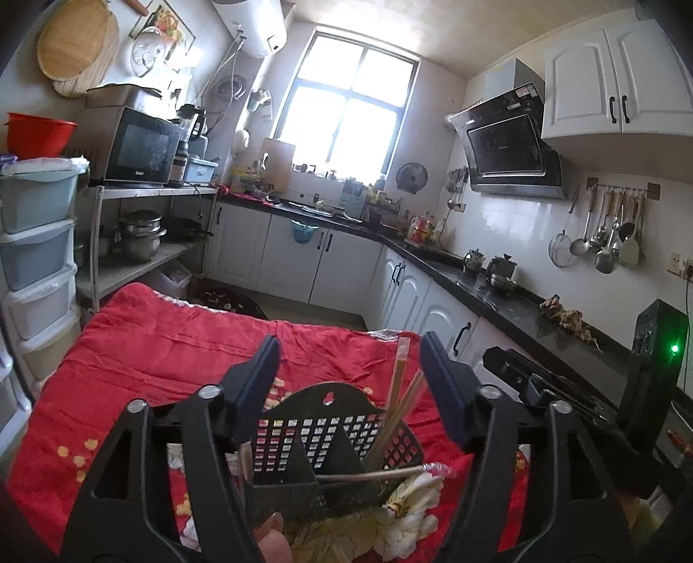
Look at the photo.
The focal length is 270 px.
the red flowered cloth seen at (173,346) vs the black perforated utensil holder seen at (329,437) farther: red flowered cloth
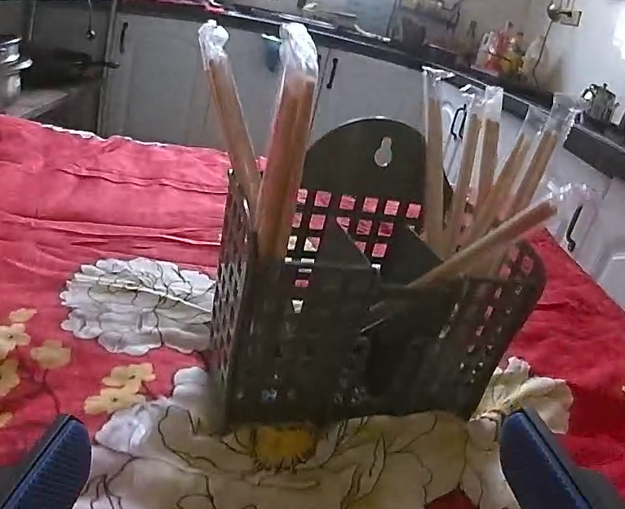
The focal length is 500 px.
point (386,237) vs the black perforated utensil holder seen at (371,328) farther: point (386,237)
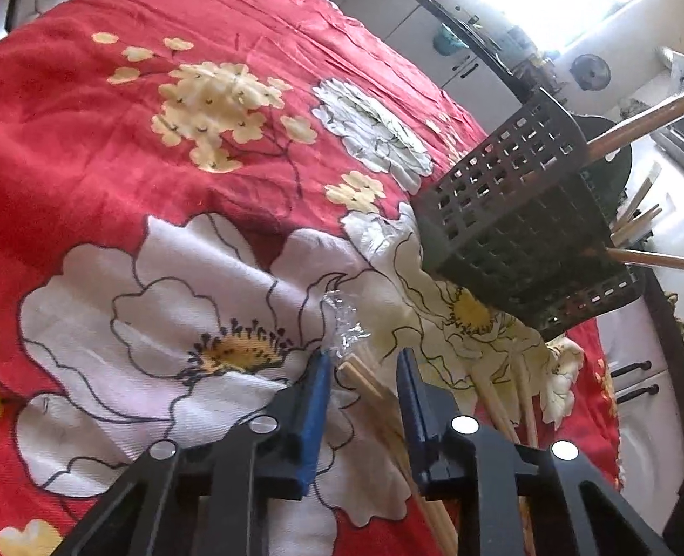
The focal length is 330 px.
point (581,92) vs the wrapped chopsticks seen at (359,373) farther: point (581,92)
